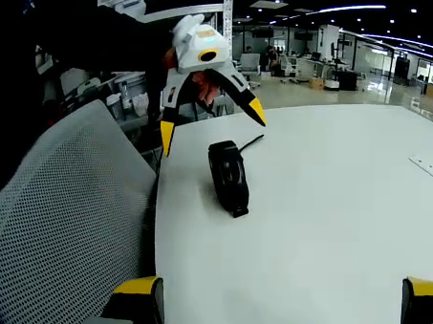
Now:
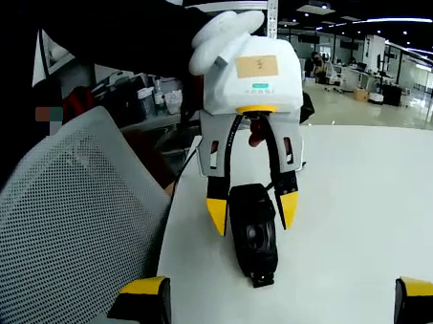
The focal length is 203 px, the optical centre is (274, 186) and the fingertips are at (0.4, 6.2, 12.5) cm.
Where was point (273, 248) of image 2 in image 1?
[245, 184]
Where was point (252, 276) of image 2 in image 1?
[231, 208]
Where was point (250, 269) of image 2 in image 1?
[229, 202]
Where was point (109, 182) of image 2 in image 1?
[101, 169]
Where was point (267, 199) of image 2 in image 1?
[236, 148]
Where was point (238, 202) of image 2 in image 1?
[217, 156]
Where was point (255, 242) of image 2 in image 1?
[231, 172]
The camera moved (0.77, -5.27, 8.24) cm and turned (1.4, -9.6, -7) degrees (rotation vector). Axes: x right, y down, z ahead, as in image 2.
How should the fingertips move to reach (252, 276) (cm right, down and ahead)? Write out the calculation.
Same point in image 1: (231, 208)
Lens distortion: too large to triangulate
Depth by eye ≈ 20.6 cm
Right of the camera ≈ -2.4 cm
Down from the camera ≈ 9.8 cm
Offset = (right, down, depth) − fingertips = (-2.4, 9.8, 20.6) − (0.4, 6.2, 12.5) = (-2.8, 3.6, 8.1) cm
Between the fingers? no
